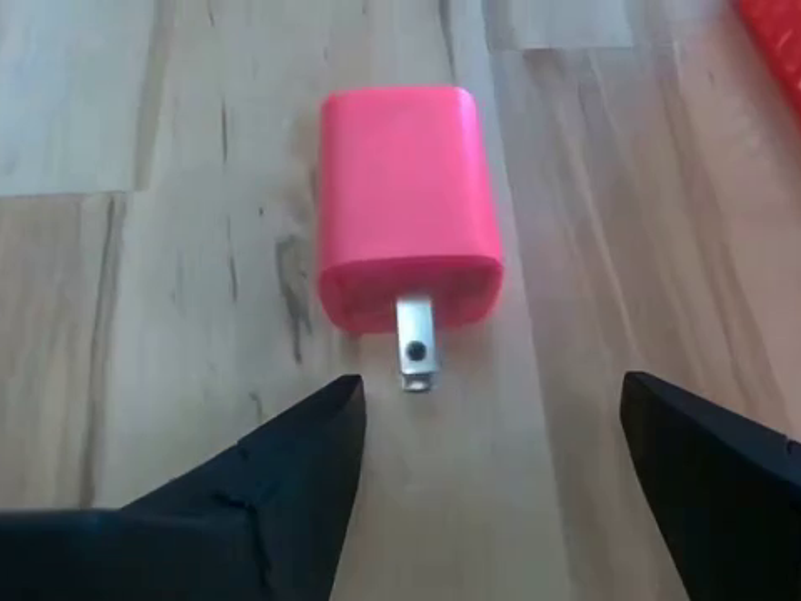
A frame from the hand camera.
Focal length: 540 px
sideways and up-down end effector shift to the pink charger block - Left by 0.7 in / up by 1.6 in.
